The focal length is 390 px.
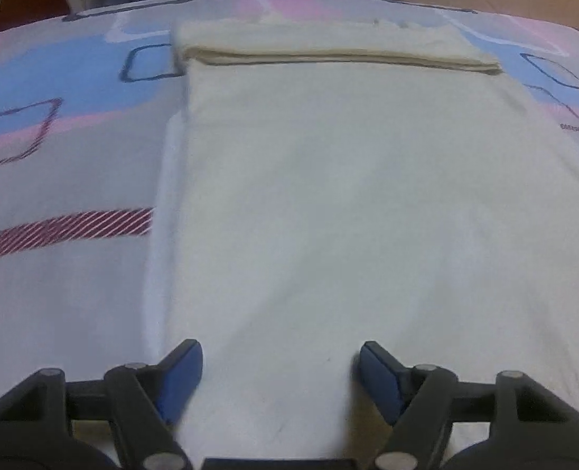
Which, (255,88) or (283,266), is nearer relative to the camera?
(283,266)

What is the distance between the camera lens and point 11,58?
418 millimetres

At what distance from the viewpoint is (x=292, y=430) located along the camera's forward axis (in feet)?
0.439

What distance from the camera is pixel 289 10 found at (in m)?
0.537

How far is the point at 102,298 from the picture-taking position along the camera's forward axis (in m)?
0.170

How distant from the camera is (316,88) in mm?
326

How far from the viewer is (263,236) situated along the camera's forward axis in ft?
0.658

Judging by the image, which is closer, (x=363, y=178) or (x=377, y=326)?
(x=377, y=326)

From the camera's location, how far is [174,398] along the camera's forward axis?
110mm

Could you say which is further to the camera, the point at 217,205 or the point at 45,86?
the point at 45,86

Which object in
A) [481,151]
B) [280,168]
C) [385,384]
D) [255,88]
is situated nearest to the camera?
[385,384]

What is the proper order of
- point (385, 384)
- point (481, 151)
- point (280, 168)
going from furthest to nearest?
point (481, 151)
point (280, 168)
point (385, 384)

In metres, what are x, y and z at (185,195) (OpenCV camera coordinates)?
(-0.059, -0.023, 0.219)

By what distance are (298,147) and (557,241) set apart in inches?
7.16

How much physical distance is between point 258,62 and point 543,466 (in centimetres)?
38.8

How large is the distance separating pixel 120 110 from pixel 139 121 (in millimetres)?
32

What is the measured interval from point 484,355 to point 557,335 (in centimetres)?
4.8

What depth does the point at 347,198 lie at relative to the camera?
0.737ft

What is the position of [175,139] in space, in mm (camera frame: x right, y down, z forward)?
(-80, -68, 266)

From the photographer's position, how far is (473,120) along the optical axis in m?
0.309

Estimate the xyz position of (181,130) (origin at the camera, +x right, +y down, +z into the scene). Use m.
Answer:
(-0.078, -0.077, 0.275)

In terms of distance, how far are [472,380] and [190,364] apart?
11.5cm

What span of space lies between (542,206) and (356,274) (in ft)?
0.516
